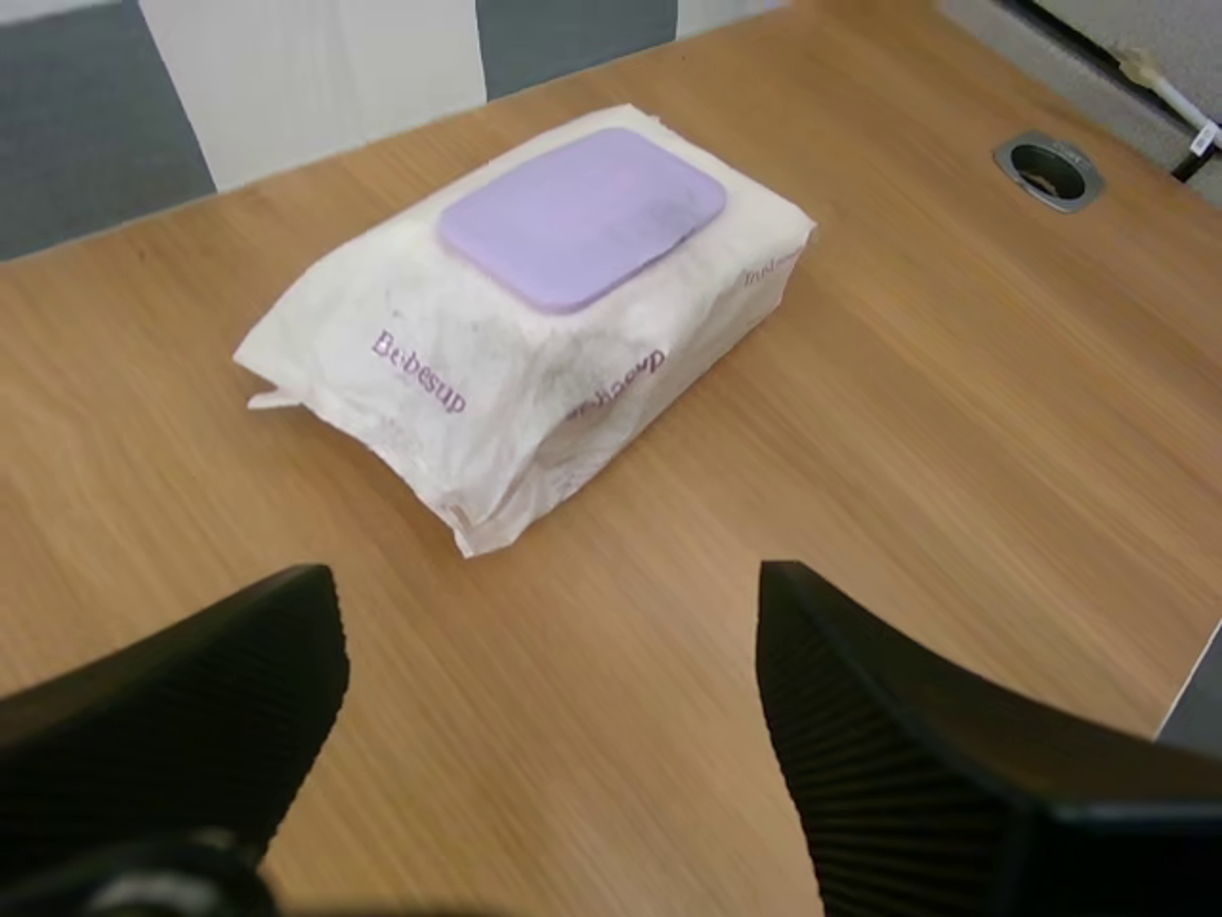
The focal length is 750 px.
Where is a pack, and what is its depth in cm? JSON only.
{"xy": [518, 383], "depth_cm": 25.0}
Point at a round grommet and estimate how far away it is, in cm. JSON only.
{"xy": [1045, 169], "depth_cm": 50.7}
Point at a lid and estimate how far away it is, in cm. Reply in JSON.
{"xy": [583, 214], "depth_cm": 27.7}
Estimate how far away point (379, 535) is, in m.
0.279
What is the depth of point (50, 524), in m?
0.256
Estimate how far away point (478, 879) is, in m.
0.228
